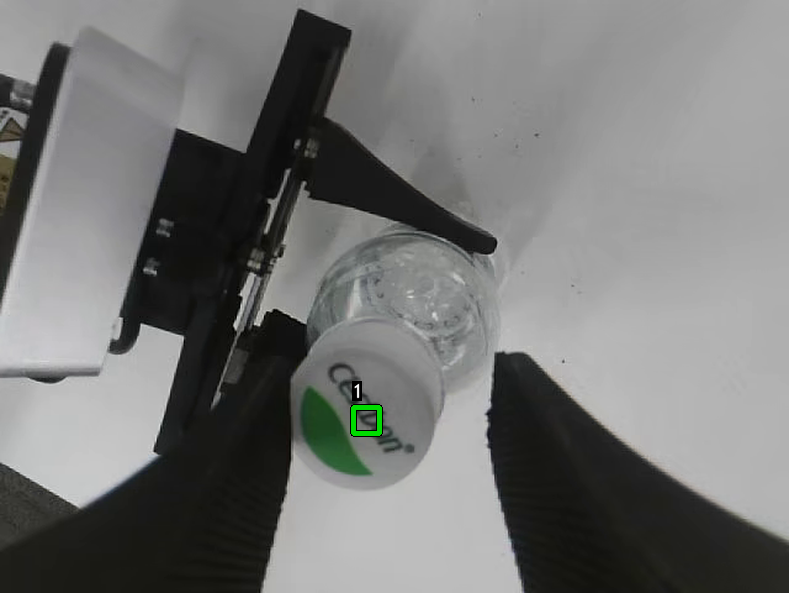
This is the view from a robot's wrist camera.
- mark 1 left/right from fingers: 0.2 in left.
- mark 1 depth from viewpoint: 4.5 in.
